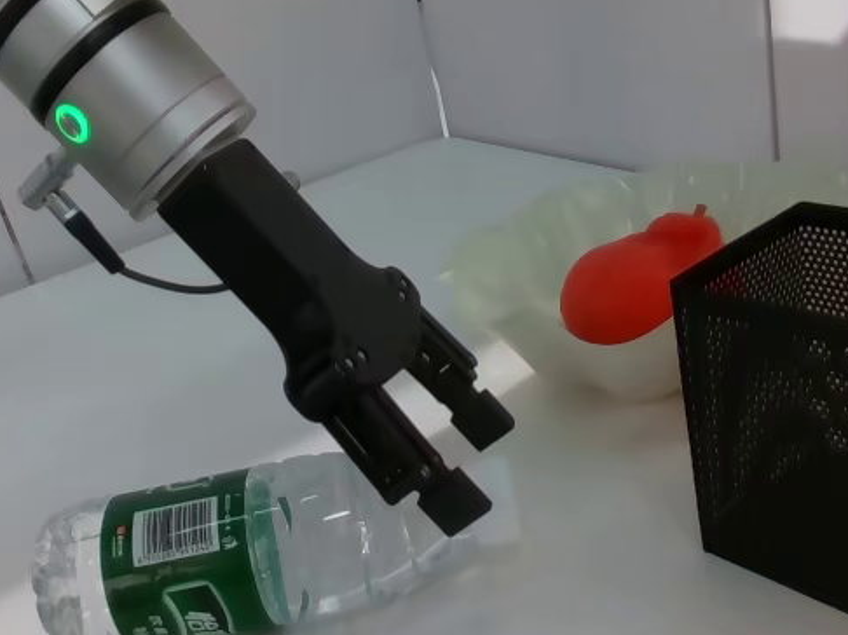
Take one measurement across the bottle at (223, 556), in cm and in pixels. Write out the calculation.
Physical size ≈ 19.0 cm
Edges: (37, 597), (511, 495)
Apparent size = √((511 − 37)² + (597 − 495)²) = 485 px
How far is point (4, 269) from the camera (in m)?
0.850
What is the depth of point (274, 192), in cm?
32.5
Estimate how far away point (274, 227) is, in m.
0.319
